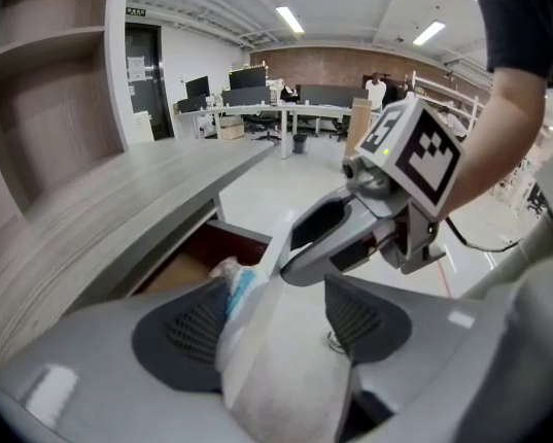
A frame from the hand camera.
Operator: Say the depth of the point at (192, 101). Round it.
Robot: 78 inches
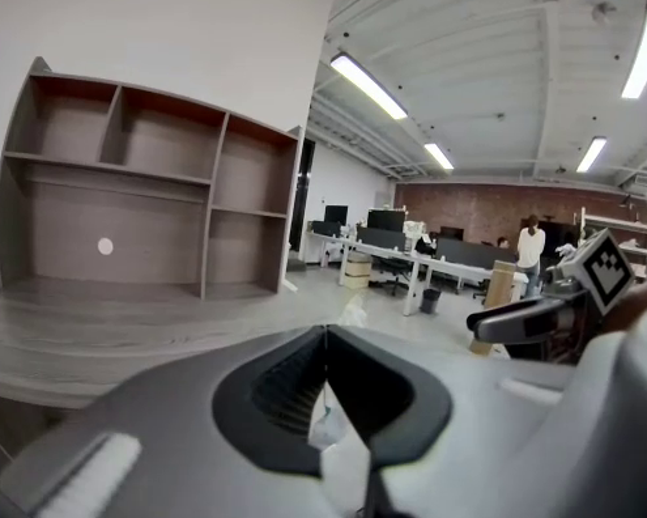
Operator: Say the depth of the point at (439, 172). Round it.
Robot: 160 inches
